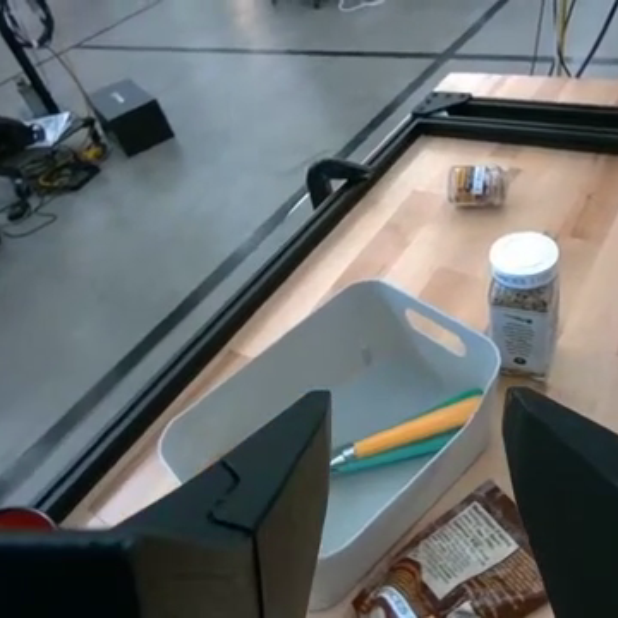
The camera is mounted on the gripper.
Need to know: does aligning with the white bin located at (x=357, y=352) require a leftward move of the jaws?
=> Yes.
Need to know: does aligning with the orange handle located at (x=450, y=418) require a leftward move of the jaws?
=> No.
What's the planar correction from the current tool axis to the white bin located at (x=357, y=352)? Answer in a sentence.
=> In the gripper's own frame, pointing the fingers straight at the white bin located at (x=357, y=352) calls for a shift of 2.0 centimetres to the left and 12.6 centimetres down.
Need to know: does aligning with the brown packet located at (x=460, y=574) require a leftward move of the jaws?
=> No.
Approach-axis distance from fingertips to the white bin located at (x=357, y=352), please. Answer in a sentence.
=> Measured along the approach axis, the fingertips are short of the white bin located at (x=357, y=352) by 31.3 centimetres.
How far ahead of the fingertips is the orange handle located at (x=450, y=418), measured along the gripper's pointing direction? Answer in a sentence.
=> Counting only the direction the gripper points, the orange handle located at (x=450, y=418) is ahead of the jaw tips by 23.0 centimetres.
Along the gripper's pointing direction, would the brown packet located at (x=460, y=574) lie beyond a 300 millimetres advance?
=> No.
